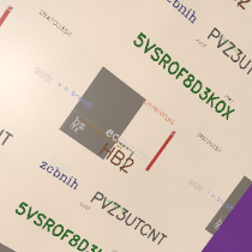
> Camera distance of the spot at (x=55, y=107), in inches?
approx. 6.6 inches
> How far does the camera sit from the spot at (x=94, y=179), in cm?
approx. 17.9 centimetres
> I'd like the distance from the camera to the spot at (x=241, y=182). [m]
approx. 0.203 metres
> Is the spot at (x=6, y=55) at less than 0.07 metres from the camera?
no
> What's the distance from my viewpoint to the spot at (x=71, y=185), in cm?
approx. 17.6 centimetres
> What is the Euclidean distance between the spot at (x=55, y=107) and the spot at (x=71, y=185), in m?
approx. 0.035 metres
